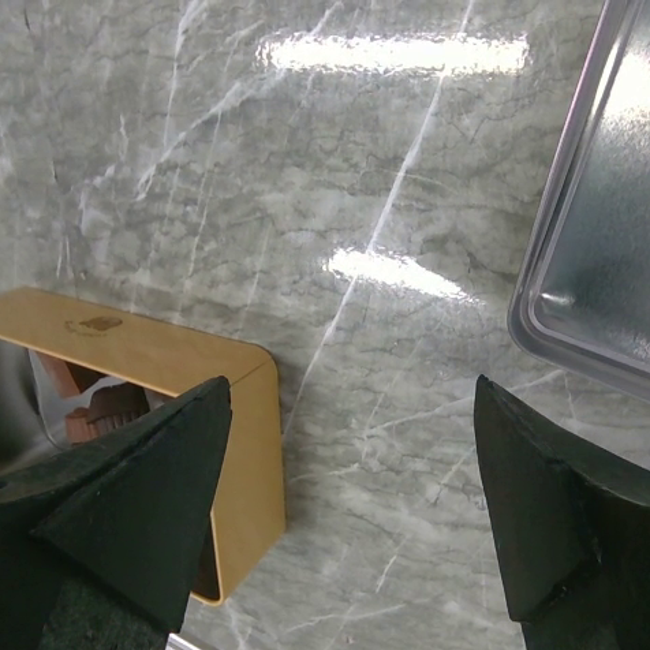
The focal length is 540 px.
Q1. In the direction the gripper is pointing, would moving 0.018 m leave the fingertips short of the tin at (180, 376)? Yes or no?
A1. yes

Q2. From the gripper, is the tin at (180, 376) toward the left or right edge of the image?
A2. left

